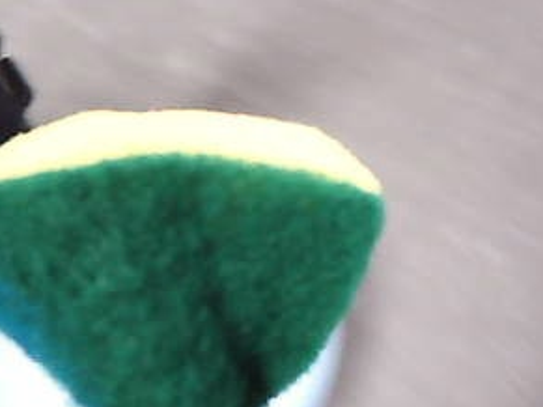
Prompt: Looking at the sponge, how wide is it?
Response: 4.5 cm

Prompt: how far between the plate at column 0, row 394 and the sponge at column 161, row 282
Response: 37.9 cm

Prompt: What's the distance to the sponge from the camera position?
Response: 9.5 cm

